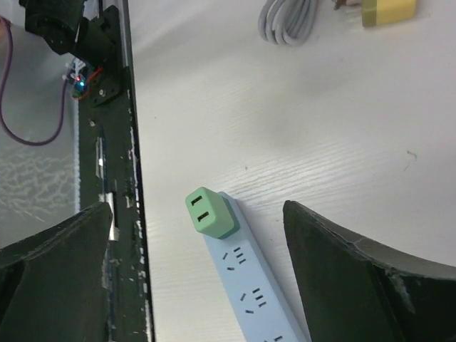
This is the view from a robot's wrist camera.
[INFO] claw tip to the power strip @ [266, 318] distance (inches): 6.9
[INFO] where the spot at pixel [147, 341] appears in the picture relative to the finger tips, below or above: below
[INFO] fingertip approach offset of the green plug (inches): 2.3
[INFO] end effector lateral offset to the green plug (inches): right 0.6
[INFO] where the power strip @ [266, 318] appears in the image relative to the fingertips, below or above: below
